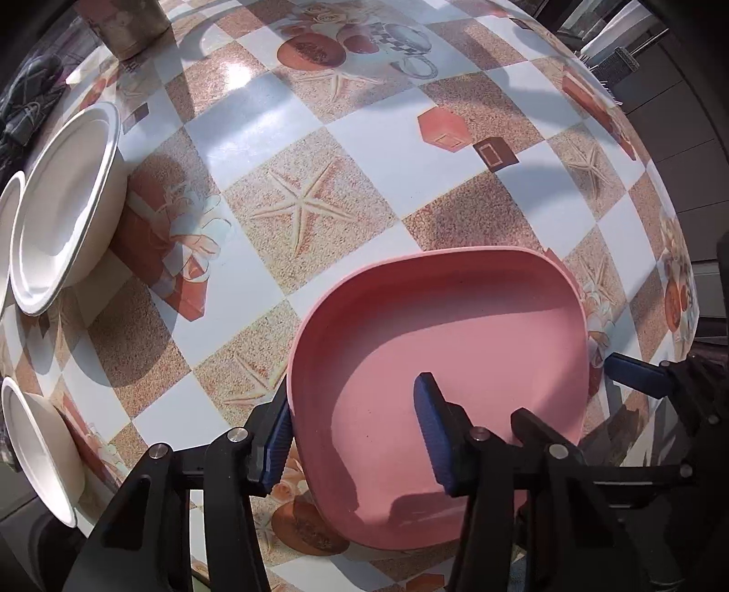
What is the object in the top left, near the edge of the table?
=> It is a metallic container, only partly in view.
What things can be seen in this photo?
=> Pink tray, white bowls, patterned tablecloth, metal container, black grippers
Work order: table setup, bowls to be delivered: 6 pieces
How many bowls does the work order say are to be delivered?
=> The work order says 6 pieces are to be delivered.
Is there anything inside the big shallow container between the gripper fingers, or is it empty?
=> It is empty, apart from the gripper finger reaching over it.
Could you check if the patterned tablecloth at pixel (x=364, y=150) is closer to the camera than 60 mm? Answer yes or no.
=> No.
